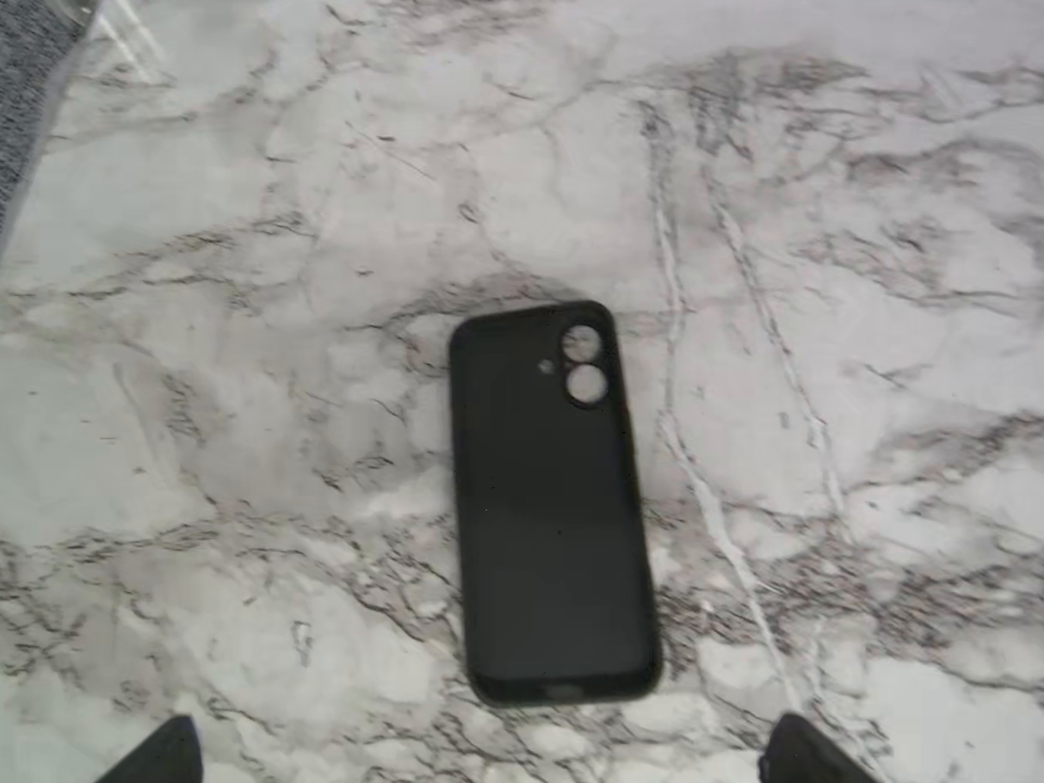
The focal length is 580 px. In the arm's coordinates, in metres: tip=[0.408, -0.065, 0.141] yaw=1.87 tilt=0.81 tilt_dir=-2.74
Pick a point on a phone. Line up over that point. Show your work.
Phone: at (552, 548)
Where the gripper would land: (506, 688)
Gap right in the picture ≈ 0.020 m
Gap up in the picture ≈ 0.048 m
Picture right, in the arm's axes = (cos(yaw), sin(yaw)) = (cos(1.87), sin(1.87)) = (-0.295, 0.956)
Picture up, in the arm's axes = (-sin(yaw), cos(yaw)) = (-0.956, -0.295)
Move = gap right * picture right + gap up * picture up = 0.020 * (-0.295, 0.956) + 0.048 * (-0.956, -0.295) = (-0.052, 0.005) m
Goal = tip + move = (0.408, -0.065) + (-0.052, 0.005) = (0.356, -0.060) m
Length of the move = sqrt((-0.052)^2 + 0.005^2) = 0.052 m
Lined up before the move (within 0.02 m)? 0.052 >= 0.02, so no
